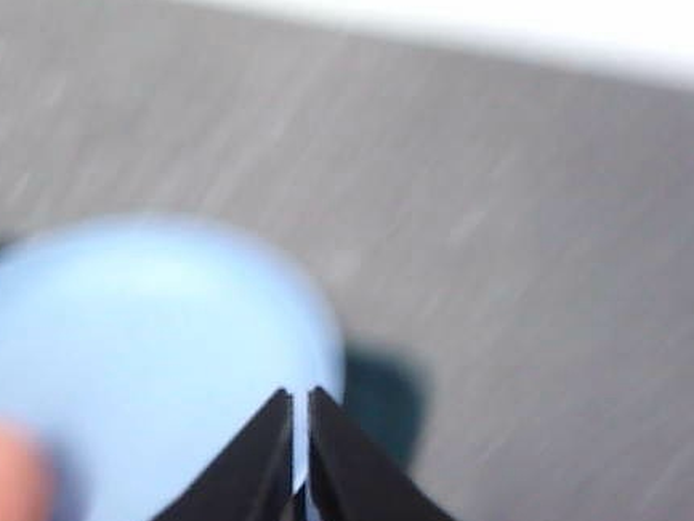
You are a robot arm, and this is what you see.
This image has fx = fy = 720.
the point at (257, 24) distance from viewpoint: 64.1 centimeters
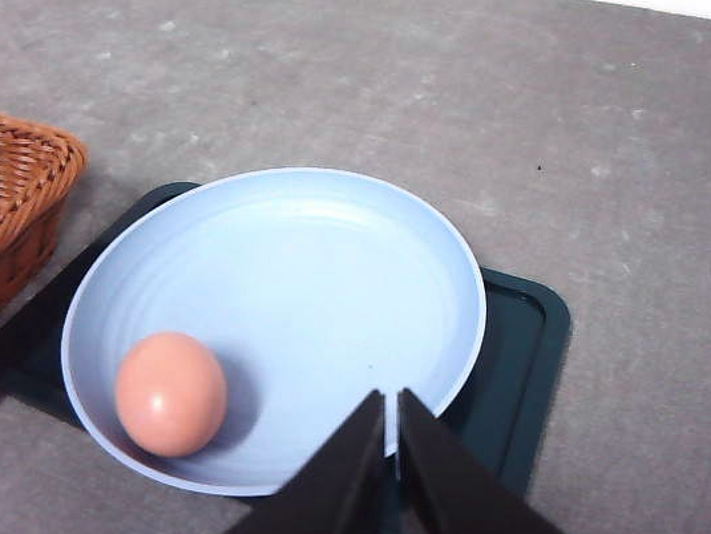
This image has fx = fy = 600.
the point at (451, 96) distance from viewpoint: 47.1 centimeters
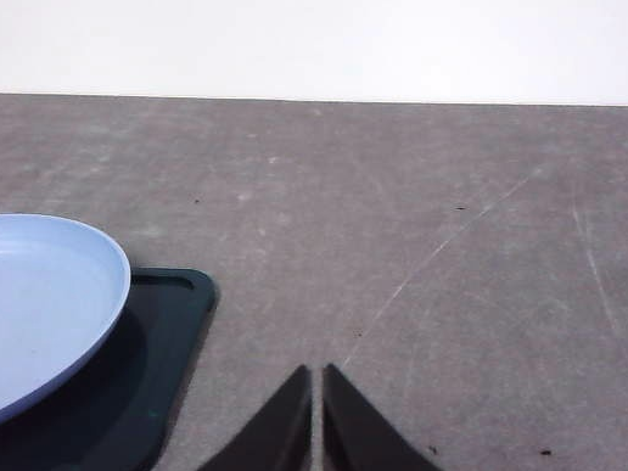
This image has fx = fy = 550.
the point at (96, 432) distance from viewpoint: 26.0 centimeters
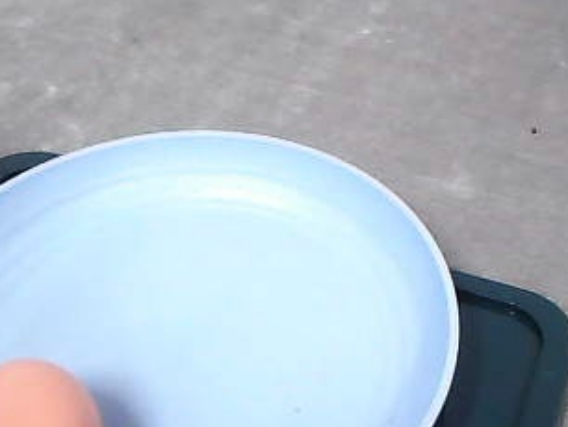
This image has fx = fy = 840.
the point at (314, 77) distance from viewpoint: 44.8 centimeters
